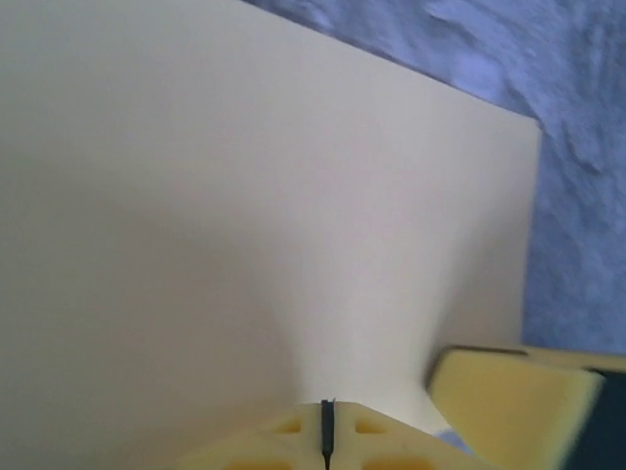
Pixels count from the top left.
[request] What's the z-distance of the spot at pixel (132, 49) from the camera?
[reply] 7.6 cm, roughly.
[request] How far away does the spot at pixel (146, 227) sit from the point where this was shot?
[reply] Close to 8.0 cm.
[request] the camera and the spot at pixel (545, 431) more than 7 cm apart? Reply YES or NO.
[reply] YES
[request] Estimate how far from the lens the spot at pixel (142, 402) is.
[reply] It's 8.3 cm away.
